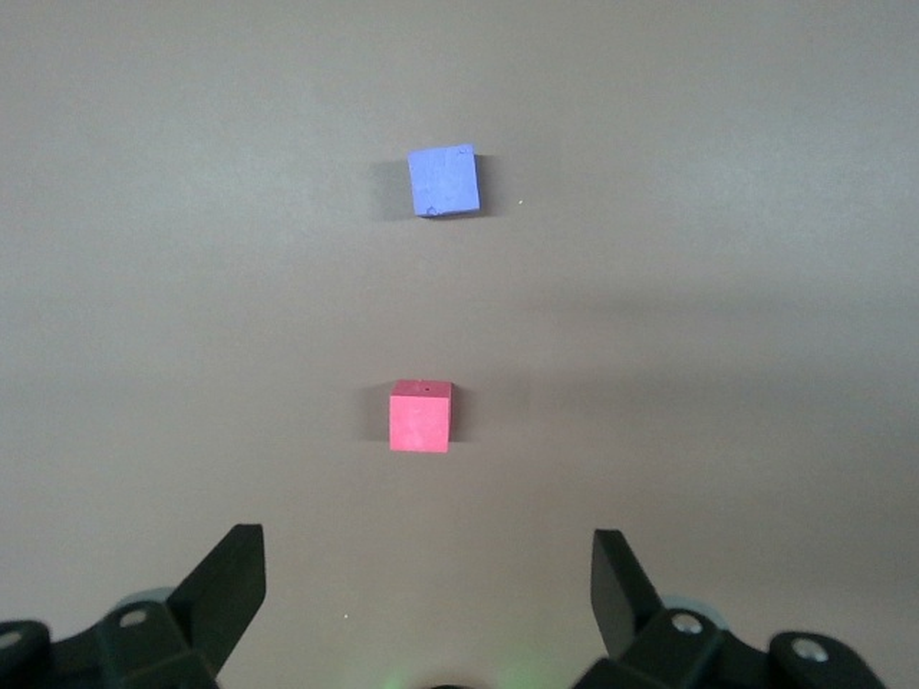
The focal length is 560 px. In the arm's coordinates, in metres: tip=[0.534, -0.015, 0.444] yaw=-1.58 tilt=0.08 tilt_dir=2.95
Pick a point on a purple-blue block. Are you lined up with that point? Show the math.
Purple-blue block: at (445, 185)
Going straight down, the gripper lands at: (460, 340)
Error right in the image ≈ -0.008 m
Error up in the image ≈ 0.156 m
Image right, in the arm's axes = (cos(yaw), sin(yaw)) = (cos(-1.58), sin(-1.58)) = (-0.009, -1.000)
Image up, in the arm's axes = (-sin(yaw), cos(yaw)) = (1.000, -0.009)
Move = error right × image right + error up × image up = -0.008 × (-0.009, -1.000) + 0.156 × (1.000, -0.009) = (0.156, 0.007) m
Target = tip + move = (0.534, -0.015) + (0.156, 0.007) = (0.690, -0.008) m
Length of the move = √(0.156² + 0.007²) = 0.156 m
Lined up (within 0.02 m)? 0.156 ≥ 0.02, so no
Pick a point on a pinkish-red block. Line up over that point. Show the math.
Pinkish-red block: at (420, 402)
Going straight down, the gripper lands at: (460, 340)
Error right in the image ≈ -0.042 m
Error up in the image ≈ -0.054 m
Image right, in the arm's axes = (cos(yaw), sin(yaw)) = (cos(-1.58), sin(-1.58)) = (-0.009, -1.000)
Image up, in the arm's axes = (-sin(yaw), cos(yaw)) = (1.000, -0.009)
Move = error right × image right + error up × image up = -0.042 × (-0.009, -1.000) + (-0.054) × (1.000, -0.009) = (-0.054, 0.042) m
Target = tip + move = (0.534, -0.015) + (-0.054, 0.042) = (0.480, 0.027) m
Length of the move = √((-0.054)² + 0.042²) = 0.068 m
Lined up before the move (within 0.02 m)? 0.068 ≥ 0.02, so no
